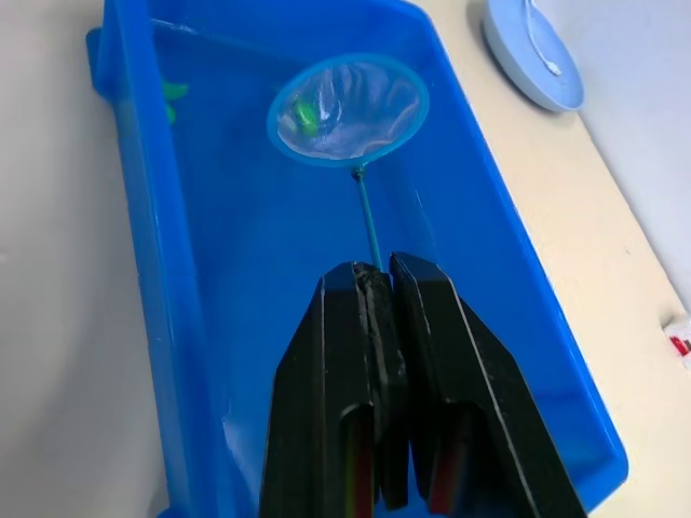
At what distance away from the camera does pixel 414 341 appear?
0.065m

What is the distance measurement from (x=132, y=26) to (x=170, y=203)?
0.253 feet

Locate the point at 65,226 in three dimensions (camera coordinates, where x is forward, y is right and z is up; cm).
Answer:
(19.0, -12.7, 1.3)

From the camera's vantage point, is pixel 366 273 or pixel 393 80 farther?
pixel 393 80

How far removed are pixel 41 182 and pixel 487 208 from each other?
0.742 ft

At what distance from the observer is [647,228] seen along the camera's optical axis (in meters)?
0.584

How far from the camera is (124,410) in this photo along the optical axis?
0.573ft

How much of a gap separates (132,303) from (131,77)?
97mm

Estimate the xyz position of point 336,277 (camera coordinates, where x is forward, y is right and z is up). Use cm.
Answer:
(7.8, -0.2, -0.4)

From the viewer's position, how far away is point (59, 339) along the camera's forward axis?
0.172 meters

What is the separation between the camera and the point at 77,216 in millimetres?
195

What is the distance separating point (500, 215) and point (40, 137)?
0.778 feet

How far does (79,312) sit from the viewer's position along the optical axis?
0.590ft

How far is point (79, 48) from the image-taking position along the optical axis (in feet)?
0.744

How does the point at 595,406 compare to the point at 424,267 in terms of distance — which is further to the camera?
the point at 595,406

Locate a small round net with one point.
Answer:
(348, 108)

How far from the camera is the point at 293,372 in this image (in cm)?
6.1

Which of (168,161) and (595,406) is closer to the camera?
(168,161)
